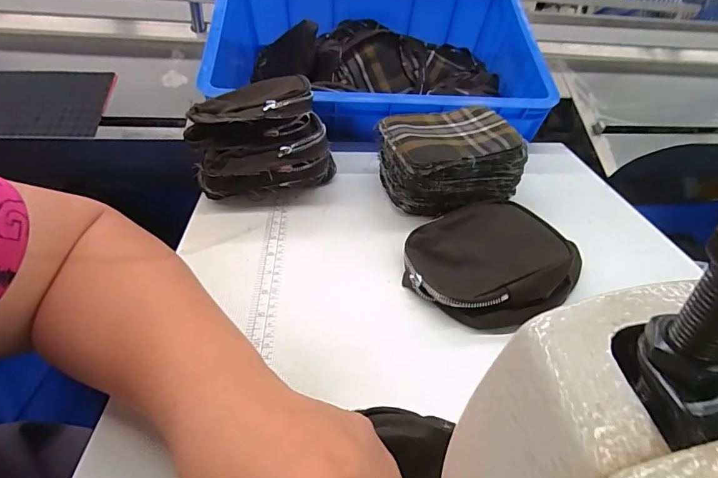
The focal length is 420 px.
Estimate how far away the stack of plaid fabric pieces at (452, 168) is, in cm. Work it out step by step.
Opposite edges: (379, 160), (527, 160)
Actual size ≈ 18.1 cm
Apparent size = 527 - 379 = 148 px
Depth = focal length × actual size / apparent size = 420 × 18.1 / 148 = 51.4 cm
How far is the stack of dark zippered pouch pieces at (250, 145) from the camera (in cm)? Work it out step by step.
Opposite edges: (196, 160), (325, 126)
Actual size ≈ 16.0 cm
Apparent size = √((325 - 196)² + (160 - 126)²) = 133 px
Depth = focal length × actual size / apparent size = 420 × 16.0 / 133 = 50.5 cm
